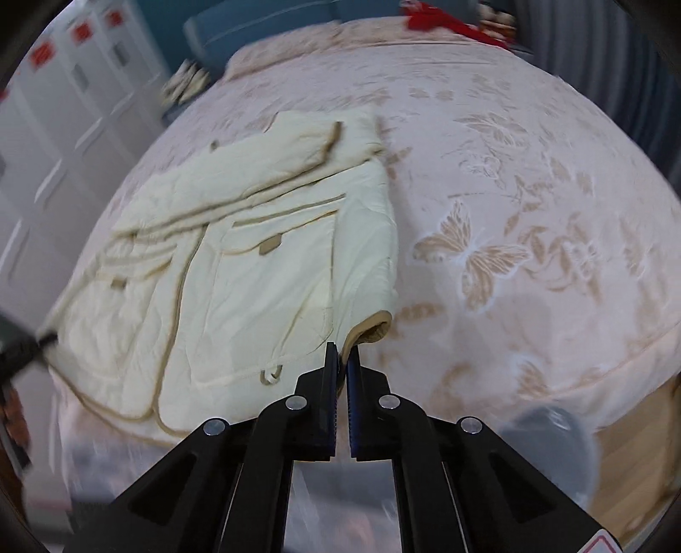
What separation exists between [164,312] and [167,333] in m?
0.034

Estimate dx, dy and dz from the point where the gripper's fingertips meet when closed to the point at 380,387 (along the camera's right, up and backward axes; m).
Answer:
(0.013, 0.000, 0.040)

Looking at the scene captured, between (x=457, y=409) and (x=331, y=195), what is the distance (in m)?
0.249

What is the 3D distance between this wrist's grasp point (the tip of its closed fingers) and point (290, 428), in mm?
62

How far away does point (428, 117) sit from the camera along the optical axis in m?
0.407

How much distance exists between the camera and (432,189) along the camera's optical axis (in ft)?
1.004

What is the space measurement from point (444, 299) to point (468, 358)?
6.0 centimetres

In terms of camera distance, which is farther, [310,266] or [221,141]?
[221,141]

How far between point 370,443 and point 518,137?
20.34 inches

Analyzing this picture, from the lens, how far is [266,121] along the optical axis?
0.541m

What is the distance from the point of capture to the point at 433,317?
22.8cm

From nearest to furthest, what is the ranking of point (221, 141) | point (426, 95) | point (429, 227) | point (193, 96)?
1. point (429, 227)
2. point (426, 95)
3. point (221, 141)
4. point (193, 96)

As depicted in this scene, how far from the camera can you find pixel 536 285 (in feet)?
0.700

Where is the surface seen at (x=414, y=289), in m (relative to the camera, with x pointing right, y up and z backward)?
(0.069, -0.003, -0.246)

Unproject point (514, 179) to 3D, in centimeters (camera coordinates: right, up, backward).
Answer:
(24.1, 14.9, -29.0)

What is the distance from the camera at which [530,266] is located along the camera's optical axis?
225 millimetres

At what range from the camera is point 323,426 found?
0.233 feet

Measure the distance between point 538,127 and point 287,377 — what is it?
2.017 ft

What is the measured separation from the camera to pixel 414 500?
4.3 centimetres

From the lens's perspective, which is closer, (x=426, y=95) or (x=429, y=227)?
(x=429, y=227)

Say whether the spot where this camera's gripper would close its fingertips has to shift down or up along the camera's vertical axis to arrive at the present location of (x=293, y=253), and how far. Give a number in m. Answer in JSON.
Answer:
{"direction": "up", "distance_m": 0.069}

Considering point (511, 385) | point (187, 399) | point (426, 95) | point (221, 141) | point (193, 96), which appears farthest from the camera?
point (193, 96)

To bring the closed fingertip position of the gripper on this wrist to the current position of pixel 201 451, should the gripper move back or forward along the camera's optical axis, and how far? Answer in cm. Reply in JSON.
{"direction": "back", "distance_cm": 7.5}

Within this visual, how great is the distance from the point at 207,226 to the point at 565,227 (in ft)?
1.578

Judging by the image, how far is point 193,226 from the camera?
34.0cm

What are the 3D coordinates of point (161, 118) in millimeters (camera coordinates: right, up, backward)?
(-1396, 1304, -1377)

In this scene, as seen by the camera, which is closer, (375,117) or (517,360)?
(517,360)
